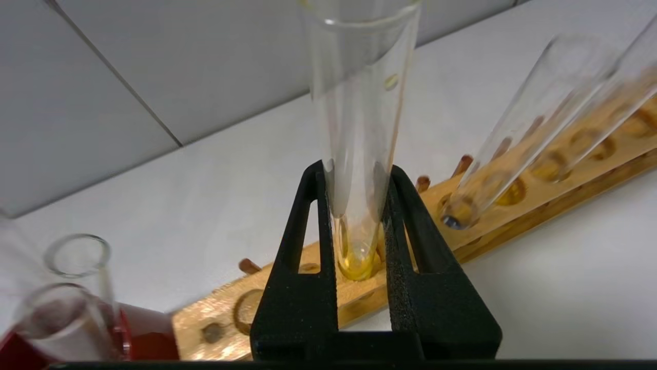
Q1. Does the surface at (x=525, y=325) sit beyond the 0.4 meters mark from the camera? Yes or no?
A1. No

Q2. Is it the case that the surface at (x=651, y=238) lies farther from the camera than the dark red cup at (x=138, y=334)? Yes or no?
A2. Yes

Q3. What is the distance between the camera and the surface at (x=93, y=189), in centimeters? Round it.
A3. 33 centimeters

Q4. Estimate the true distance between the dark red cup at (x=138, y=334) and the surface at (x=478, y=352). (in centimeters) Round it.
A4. 17 centimeters

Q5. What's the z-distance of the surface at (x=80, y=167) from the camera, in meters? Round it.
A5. 0.31 meters

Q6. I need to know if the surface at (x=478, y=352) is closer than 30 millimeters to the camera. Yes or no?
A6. No

